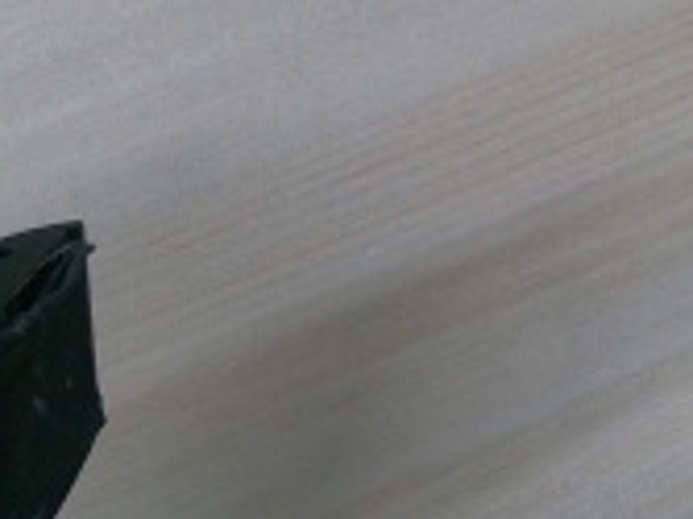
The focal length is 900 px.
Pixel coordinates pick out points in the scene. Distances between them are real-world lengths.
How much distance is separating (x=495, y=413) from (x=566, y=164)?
0.047 metres

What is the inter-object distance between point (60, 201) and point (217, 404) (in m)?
0.045

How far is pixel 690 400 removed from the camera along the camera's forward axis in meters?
0.158

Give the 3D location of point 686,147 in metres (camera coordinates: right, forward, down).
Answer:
(0.063, 0.165, -0.021)

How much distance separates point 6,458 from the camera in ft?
0.259

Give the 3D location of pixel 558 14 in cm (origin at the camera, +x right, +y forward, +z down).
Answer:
(4.0, 16.7, -4.6)

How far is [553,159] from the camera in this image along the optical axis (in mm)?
163

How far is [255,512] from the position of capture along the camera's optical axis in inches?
5.97

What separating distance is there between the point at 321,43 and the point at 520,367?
68mm

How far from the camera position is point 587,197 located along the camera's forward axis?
162mm

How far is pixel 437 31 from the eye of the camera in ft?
0.540

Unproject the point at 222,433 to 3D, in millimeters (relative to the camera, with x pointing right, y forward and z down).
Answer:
(-21, 153, 29)

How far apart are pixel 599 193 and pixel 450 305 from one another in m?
0.034

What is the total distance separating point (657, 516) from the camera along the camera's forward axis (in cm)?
15.5

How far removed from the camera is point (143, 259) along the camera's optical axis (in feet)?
0.513

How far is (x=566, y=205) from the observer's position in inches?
6.37

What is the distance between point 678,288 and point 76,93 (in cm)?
11.3

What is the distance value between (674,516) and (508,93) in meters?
0.080
